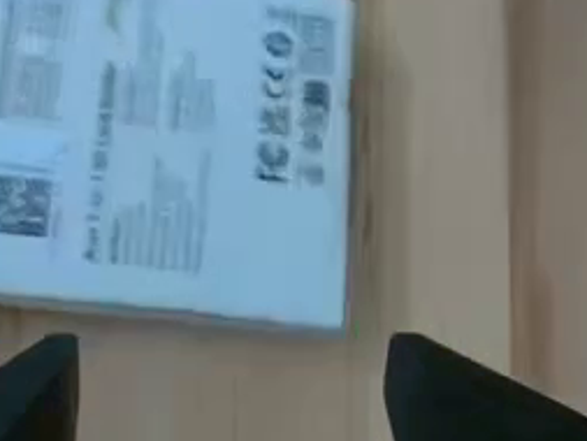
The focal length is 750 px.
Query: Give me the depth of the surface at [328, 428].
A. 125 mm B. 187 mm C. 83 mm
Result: B
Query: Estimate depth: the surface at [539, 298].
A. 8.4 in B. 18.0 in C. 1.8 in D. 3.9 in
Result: A
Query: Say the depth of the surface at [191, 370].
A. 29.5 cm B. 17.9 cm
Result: B
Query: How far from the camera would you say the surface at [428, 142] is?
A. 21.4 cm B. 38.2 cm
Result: A
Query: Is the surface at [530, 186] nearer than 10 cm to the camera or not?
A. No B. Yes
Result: A
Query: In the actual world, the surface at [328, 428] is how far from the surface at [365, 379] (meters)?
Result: 0.016 m
